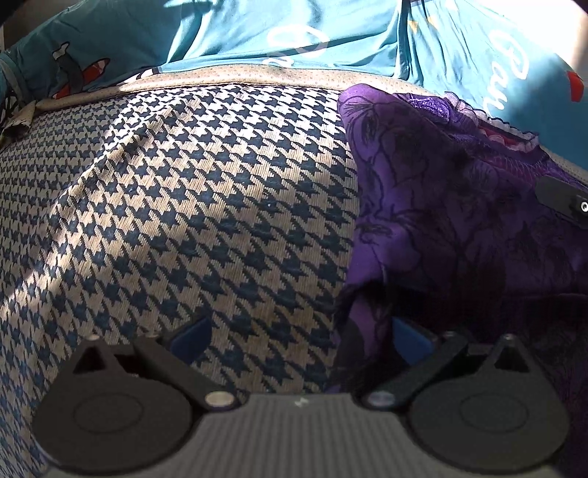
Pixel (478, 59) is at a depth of 23.7 centimetres.
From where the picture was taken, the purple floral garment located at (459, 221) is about 16.3 centimetres away.
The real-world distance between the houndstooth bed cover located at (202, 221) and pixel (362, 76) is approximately 25.4 centimetres.
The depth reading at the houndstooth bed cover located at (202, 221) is 19.1 centimetres.
